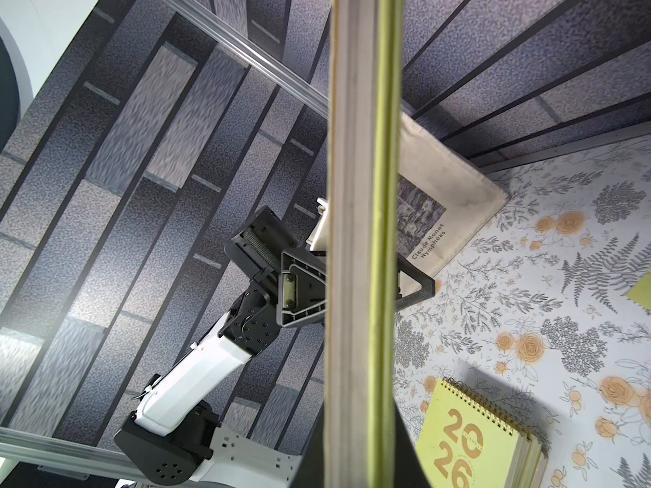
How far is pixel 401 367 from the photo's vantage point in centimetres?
60.9

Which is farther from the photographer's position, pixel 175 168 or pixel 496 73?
pixel 175 168

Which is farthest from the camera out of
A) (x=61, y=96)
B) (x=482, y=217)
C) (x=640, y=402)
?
(x=61, y=96)

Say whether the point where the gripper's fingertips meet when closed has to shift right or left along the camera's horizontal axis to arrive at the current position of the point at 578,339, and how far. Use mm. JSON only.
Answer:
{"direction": "right", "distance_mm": 317}

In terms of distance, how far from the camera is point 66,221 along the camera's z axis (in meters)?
0.685

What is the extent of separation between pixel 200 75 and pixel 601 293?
35.87 inches

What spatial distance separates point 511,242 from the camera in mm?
473

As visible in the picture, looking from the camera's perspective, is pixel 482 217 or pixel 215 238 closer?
pixel 482 217

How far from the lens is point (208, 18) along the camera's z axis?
715 millimetres

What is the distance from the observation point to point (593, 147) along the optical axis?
0.408 metres

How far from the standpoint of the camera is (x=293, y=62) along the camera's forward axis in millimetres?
702

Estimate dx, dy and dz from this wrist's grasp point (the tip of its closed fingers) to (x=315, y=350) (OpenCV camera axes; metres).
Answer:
(-0.035, 0.254, 0.751)

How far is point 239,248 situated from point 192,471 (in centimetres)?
31.8

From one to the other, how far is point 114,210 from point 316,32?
59.6 centimetres

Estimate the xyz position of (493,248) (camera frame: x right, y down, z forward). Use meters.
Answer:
(0.334, 0.009, 0.507)

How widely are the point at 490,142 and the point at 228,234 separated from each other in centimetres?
68.2

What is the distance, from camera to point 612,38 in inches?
12.66

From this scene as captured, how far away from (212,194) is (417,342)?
24.28 inches

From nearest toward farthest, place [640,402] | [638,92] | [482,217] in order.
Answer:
[640,402] < [638,92] < [482,217]

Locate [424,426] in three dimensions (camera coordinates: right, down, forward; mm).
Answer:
(158, 267, 411)

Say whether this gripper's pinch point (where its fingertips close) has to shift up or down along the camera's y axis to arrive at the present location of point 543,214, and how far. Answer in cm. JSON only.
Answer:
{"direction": "up", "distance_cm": 9.8}

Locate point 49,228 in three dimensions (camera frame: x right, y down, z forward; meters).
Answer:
(-0.606, -0.032, 0.680)

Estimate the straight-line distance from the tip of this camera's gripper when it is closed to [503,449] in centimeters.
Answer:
32.8

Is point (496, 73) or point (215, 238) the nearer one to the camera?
point (496, 73)

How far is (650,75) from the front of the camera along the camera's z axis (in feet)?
1.067

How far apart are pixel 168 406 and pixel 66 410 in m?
0.546

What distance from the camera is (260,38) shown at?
689 millimetres
